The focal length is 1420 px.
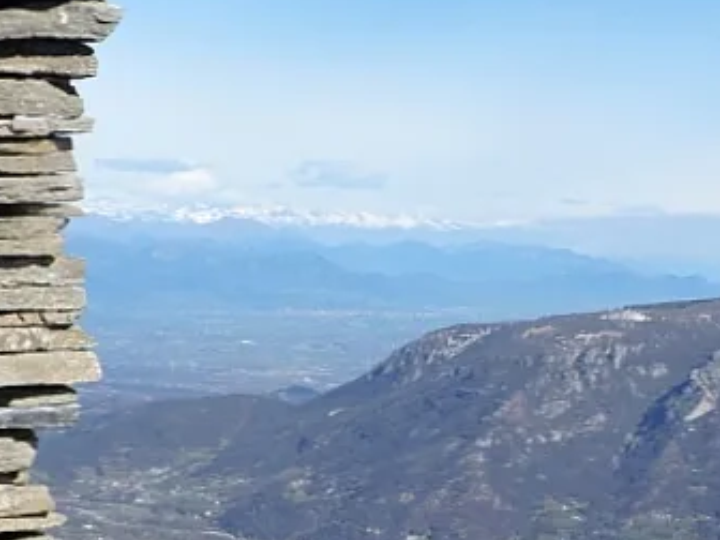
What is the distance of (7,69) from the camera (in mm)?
8858

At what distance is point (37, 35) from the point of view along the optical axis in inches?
350

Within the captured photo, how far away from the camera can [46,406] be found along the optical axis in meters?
9.04

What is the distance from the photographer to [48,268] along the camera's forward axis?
9.05m

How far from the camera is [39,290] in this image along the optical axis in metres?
8.99

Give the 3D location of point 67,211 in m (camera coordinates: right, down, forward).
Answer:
(-1.60, -0.32, 8.85)

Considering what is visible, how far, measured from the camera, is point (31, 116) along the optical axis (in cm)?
887

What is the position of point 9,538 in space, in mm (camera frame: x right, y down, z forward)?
(-1941, 1571, 8913)

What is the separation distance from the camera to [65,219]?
918 cm

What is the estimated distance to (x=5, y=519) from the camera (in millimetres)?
8881

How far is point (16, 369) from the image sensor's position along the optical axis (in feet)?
29.2
